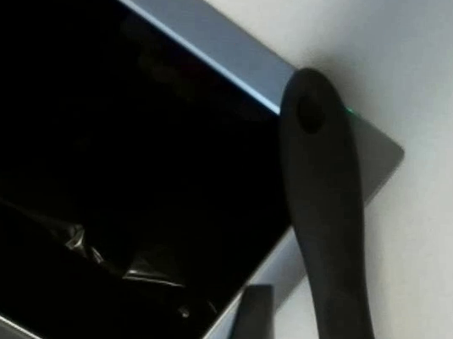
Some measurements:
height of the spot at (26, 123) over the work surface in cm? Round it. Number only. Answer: 0
